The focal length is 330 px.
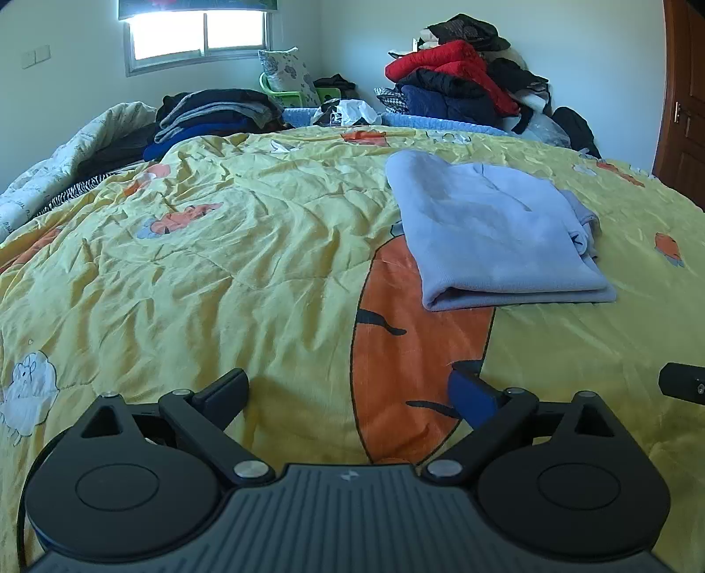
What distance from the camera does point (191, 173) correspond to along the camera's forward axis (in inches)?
16.46

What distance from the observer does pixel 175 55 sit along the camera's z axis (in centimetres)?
144.0

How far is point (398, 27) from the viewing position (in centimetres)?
181.0

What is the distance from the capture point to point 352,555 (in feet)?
0.13

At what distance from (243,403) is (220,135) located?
2.057ft

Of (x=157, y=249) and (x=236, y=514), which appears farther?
(x=157, y=249)

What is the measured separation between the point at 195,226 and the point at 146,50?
200.6 centimetres

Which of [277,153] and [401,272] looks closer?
[401,272]

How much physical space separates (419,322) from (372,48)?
2.65 m

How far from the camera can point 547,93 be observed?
146.0cm

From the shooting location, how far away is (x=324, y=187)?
34.7 cm

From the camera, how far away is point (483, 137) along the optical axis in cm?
63.5

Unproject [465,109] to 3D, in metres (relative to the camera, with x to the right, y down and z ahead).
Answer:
(0.541, -0.845, 1.286)

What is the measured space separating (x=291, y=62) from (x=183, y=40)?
2.475 feet

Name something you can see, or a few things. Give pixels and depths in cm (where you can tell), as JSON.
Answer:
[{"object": "yellow quilt", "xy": [220, 264], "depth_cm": 23.1}, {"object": "window", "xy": [198, 35]}, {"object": "light lavender garment", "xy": [498, 229], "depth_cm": 23.4}]

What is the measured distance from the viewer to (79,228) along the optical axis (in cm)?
30.9

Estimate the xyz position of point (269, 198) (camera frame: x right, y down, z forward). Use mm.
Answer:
(-83, -99, 328)

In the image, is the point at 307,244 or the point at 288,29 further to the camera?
the point at 288,29
